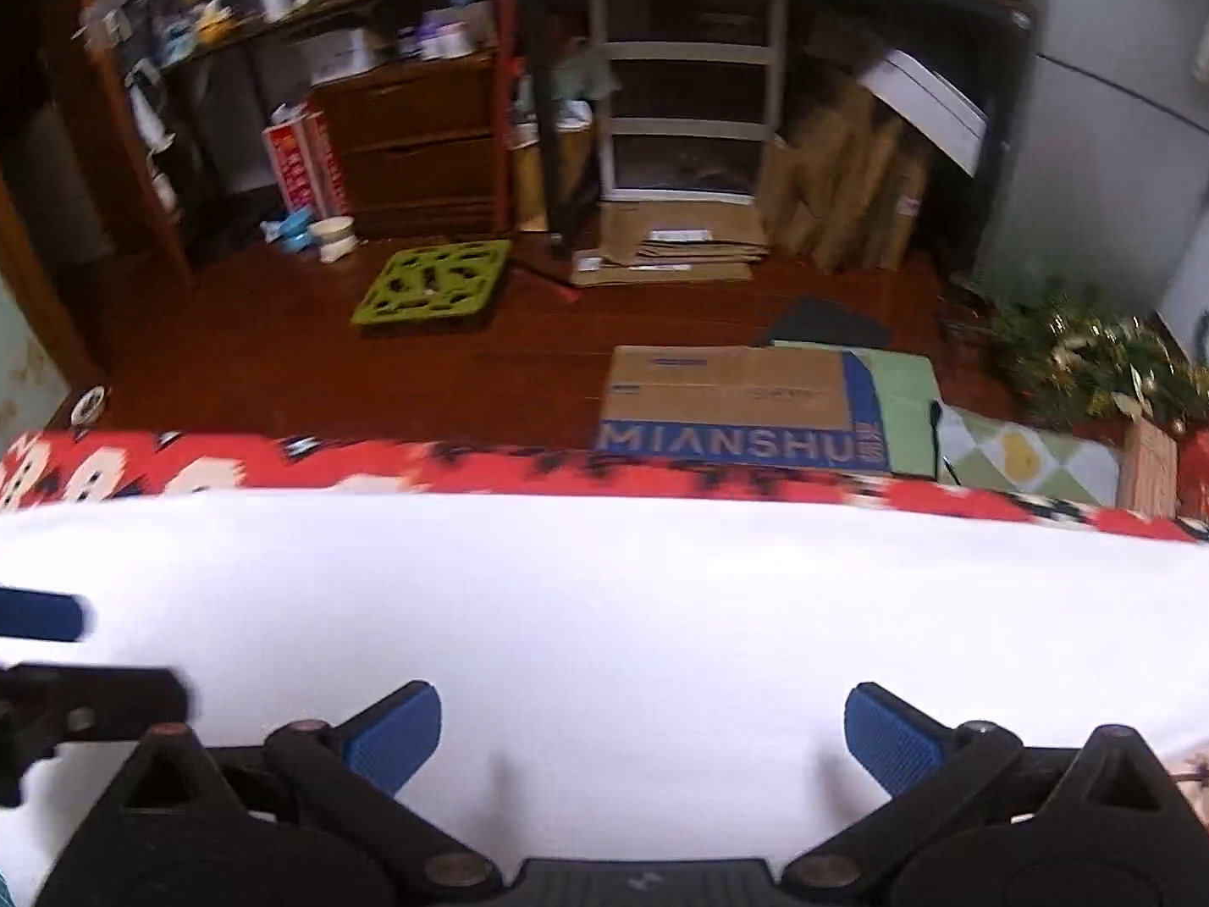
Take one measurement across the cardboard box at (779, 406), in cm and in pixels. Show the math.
Real span: about 48.2 cm
Edge pixels: (603, 395), (881, 413)
Span in the image = sqrt((881 - 603)^2 + (413 - 395)^2) = 279 px
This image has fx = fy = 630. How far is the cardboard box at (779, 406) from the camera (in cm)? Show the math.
Depth = focal length * real span / span in the image = 630 * 48.2 / 279 = 108.8 cm
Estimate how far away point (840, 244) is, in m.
1.254
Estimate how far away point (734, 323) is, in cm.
119.3
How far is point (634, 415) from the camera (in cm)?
103.7
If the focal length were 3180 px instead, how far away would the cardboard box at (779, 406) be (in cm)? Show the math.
Depth = focal length * real span / span in the image = 3180 * 48.2 / 279 = 549.4 cm
